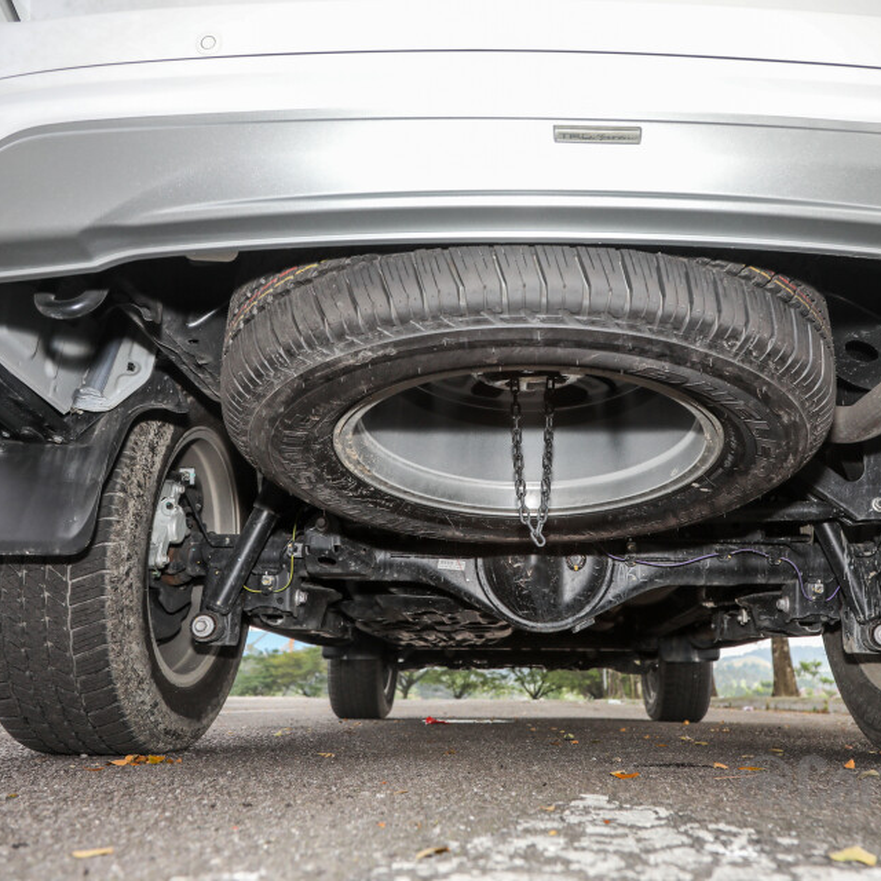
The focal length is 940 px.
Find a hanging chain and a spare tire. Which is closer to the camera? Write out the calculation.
Hanging chain: pixel (521, 460), depth ≈ 125.2 cm
Spare tire: pixel (548, 346), depth ≈ 94.6 cm
Comparison: 94.6 < 125.2
Closer to the camera: spare tire
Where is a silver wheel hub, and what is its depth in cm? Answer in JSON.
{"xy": [479, 446], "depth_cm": 139.4}
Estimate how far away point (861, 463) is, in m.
1.38
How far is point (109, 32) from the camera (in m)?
0.84
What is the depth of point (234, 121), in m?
0.82
